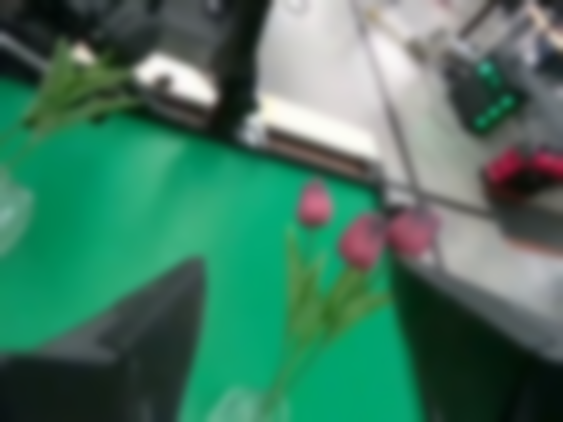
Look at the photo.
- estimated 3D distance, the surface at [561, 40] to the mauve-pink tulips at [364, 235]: 3.65 m.
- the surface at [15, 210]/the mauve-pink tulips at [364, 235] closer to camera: The mauve-pink tulips at [364, 235].
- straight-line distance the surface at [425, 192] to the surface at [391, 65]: 1.41 m.
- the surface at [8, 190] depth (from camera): 0.38 m.
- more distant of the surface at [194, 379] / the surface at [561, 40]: The surface at [561, 40].
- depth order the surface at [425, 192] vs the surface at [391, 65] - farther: The surface at [391, 65].
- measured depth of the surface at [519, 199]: 3.04 m.
